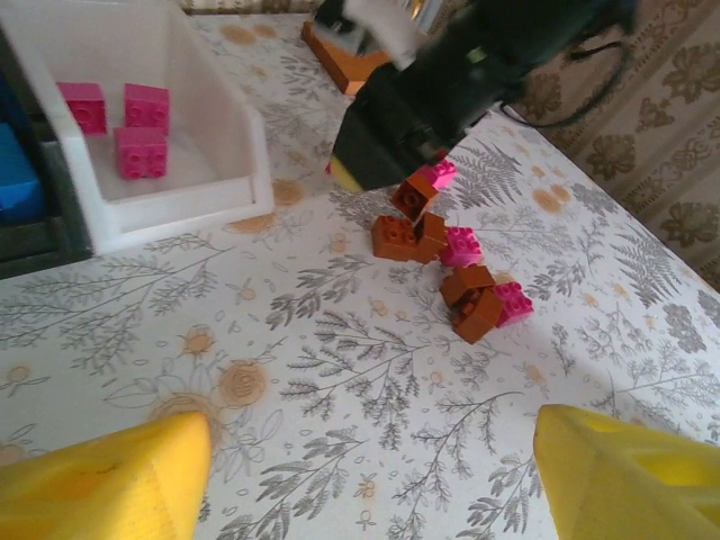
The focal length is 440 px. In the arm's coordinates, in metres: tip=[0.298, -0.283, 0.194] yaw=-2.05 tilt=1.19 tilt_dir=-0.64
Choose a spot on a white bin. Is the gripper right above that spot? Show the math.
White bin: at (110, 44)
Where the gripper would land: below the picture
Gap right in the picture ≈ -0.165 m
Gap up in the picture ≈ 0.312 m
Picture right, in the arm's axes = (cos(yaw), sin(yaw)) = (cos(-2.05), sin(-2.05)) = (-0.461, -0.887)
Picture up, in the arm's axes = (-sin(yaw), cos(yaw)) = (0.887, -0.461)
Move = gap right × picture right + gap up × picture up = -0.165 × (-0.461, -0.887) + 0.312 × (0.887, -0.461) = (0.353, 0.003) m
New position = tip + move = (0.298, -0.283) + (0.353, 0.003) = (0.651, -0.280) m
Distance to move = √(0.353² + 0.003²) = 0.353 m
Lined up (within 0.02 m)? 0.353 ≥ 0.02, so no
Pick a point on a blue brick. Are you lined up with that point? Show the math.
Blue brick: at (20, 190)
Where the gripper would land: below the picture
Gap right in the picture ≈ -0.152 m
Gap up in the picture ≈ 0.147 m
Picture right, in the arm's axes = (cos(yaw), sin(yaw)) = (cos(-2.05), sin(-2.05)) = (-0.461, -0.887)
Picture up, in the arm's axes = (-sin(yaw), cos(yaw)) = (0.887, -0.461)
Move = gap right × picture right + gap up × picture up = -0.152 × (-0.461, -0.887) + 0.147 × (0.887, -0.461) = (0.200, 0.067) m
New position = tip + move = (0.298, -0.283) + (0.200, 0.067) = (0.498, -0.216) m
Distance to move = √(0.200² + 0.067²) = 0.211 m
Lined up (within 0.02 m)? 0.211 ≥ 0.02, so no
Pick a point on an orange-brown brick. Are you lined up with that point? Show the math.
Orange-brown brick: at (394, 236)
Where the gripper would land: below the picture
Gap right in the picture ≈ 0.079 m
Gap up in the picture ≈ 0.220 m
Picture right, in the arm's axes = (cos(yaw), sin(yaw)) = (cos(-2.05), sin(-2.05)) = (-0.461, -0.887)
Picture up, in the arm's axes = (-sin(yaw), cos(yaw)) = (0.887, -0.461)
Move = gap right × picture right + gap up × picture up = 0.079 × (-0.461, -0.887) + 0.220 × (0.887, -0.461) = (0.159, -0.171) m
New position = tip + move = (0.298, -0.283) + (0.159, -0.171) = (0.457, -0.454) m
Distance to move = √(0.159² + (-0.171)²) = 0.233 m
Lined up (within 0.02 m)? 0.233 ≥ 0.02, so no
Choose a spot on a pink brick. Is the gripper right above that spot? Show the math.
Pink brick: at (141, 146)
Where the gripper would land: below the picture
Gap right in the picture ≈ -0.117 m
Gap up in the picture ≈ 0.230 m
Picture right, in the arm's axes = (cos(yaw), sin(yaw)) = (cos(-2.05), sin(-2.05)) = (-0.461, -0.887)
Picture up, in the arm's axes = (-sin(yaw), cos(yaw)) = (0.887, -0.461)
Move = gap right × picture right + gap up × picture up = -0.117 × (-0.461, -0.887) + 0.230 × (0.887, -0.461) = (0.258, -0.002) m
New position = tip + move = (0.298, -0.283) + (0.258, -0.002) = (0.556, -0.285) m
Distance to move = √(0.258² + (-0.002)²) = 0.258 m
Lined up (within 0.02 m)? 0.258 ≥ 0.02, so no
